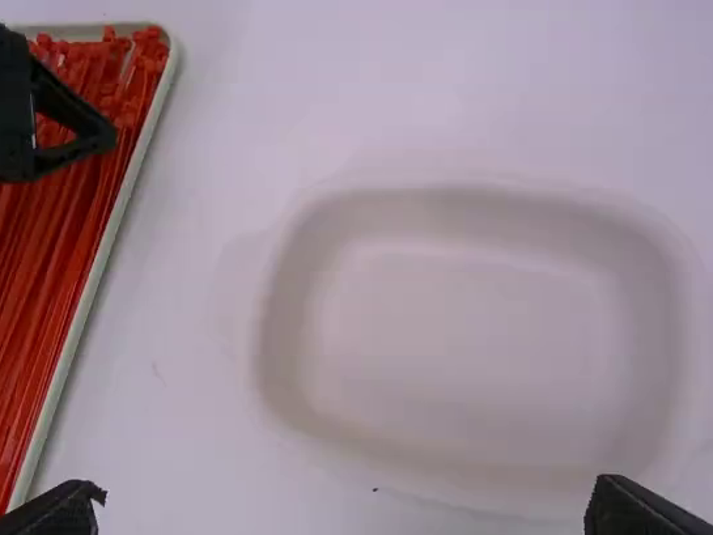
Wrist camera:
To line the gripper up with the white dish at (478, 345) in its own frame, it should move 67 millimeters to the right and 51 millimeters down.
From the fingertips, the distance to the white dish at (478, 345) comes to 177 millimeters.
